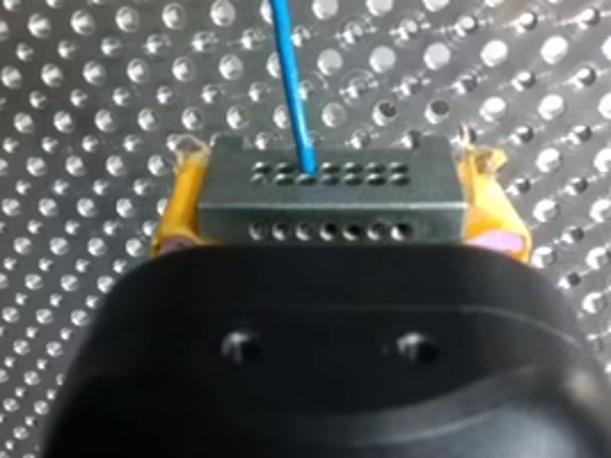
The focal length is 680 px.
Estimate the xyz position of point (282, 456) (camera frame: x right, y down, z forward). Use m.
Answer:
(-0.002, 0.022, 0.067)

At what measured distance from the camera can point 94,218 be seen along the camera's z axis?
31.7 cm

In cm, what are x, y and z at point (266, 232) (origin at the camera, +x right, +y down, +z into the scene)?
(-0.7, 0.1, 12.1)

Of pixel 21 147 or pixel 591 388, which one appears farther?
pixel 21 147

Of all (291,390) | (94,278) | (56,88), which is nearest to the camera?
(291,390)

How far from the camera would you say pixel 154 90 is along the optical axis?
0.283 metres

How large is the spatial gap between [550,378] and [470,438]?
0.013m

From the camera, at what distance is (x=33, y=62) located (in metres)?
0.291

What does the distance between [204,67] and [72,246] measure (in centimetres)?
11.4

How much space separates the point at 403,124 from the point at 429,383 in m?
0.202

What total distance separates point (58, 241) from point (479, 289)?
0.281m

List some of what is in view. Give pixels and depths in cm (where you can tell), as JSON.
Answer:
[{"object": "grey connector", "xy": [328, 198], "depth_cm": 11.9}, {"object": "blue cable", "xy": [287, 60]}]

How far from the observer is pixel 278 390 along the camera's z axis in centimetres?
7.2

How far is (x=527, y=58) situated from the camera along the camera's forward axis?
0.803 ft

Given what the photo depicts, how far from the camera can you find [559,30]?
0.238 m

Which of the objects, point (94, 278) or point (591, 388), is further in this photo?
point (94, 278)

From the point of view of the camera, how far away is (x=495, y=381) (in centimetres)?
7.4

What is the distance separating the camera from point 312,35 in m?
0.260
